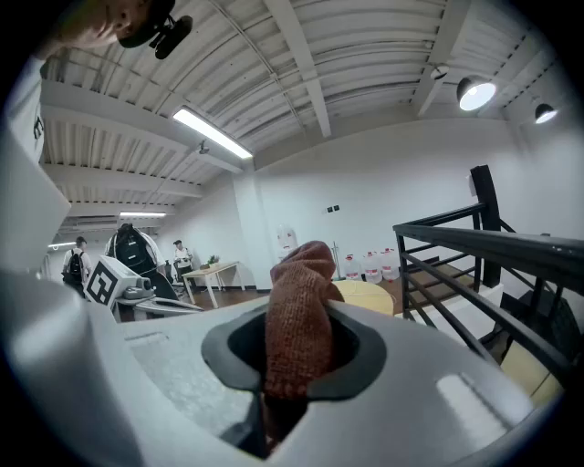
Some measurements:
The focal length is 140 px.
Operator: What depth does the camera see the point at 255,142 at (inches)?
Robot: It's roughly 89.4 inches from the lens.
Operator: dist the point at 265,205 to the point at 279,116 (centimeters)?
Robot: They're about 159.5 centimeters apart.
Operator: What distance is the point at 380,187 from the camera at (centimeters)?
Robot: I'd say 198.8 centimeters.
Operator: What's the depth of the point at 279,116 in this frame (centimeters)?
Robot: Maybe 177.4 centimeters.
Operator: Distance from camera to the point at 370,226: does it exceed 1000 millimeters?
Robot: Yes.
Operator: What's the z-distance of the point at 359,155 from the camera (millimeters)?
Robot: The camera is 2048 millimeters from the point at 359,155.
